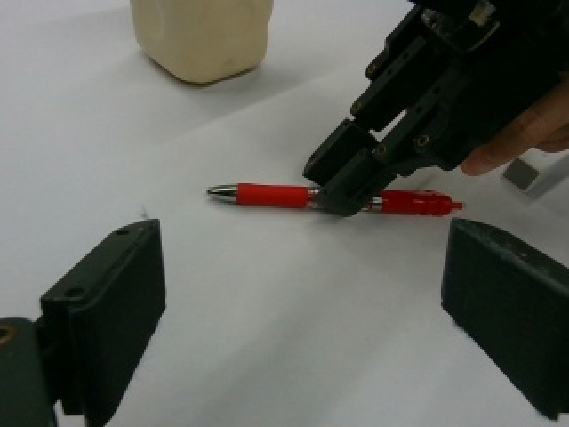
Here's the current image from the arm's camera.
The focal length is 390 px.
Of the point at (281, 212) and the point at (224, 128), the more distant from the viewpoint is the point at (224, 128).
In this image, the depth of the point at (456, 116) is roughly 15cm.
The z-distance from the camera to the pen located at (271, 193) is 21cm.
